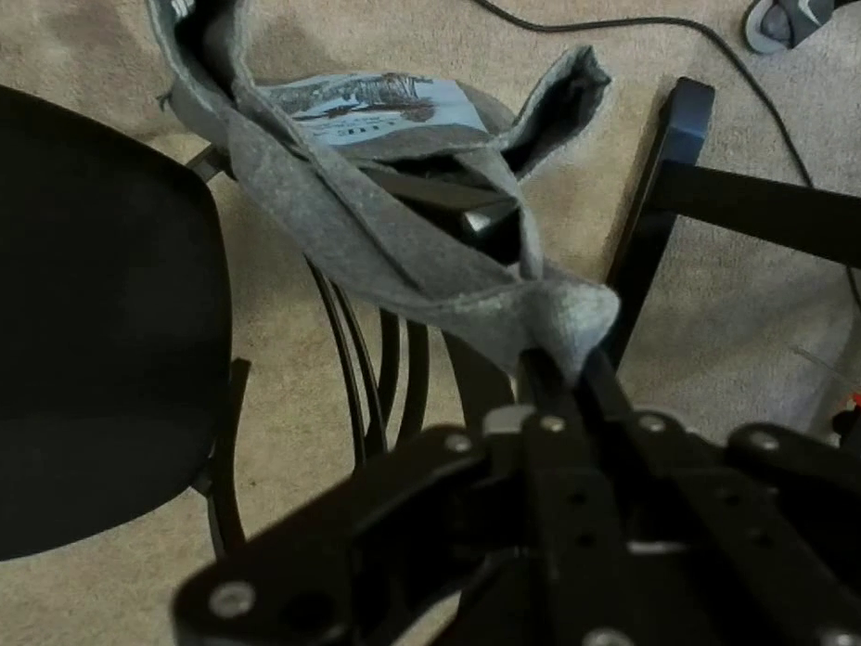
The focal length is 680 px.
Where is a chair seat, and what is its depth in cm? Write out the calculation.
Pixel: (38, 286)
Endpoints: (38, 99), (38, 550)
Span in pixels = 550 - 99 = 451 px
Physical span ≈ 42.8 cm
Distance = focal length · physical span / span in pixels = 680 · 42.8 / 451 = 64.5 cm
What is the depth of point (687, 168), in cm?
111.2
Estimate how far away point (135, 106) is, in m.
0.983
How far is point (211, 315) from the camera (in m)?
0.653
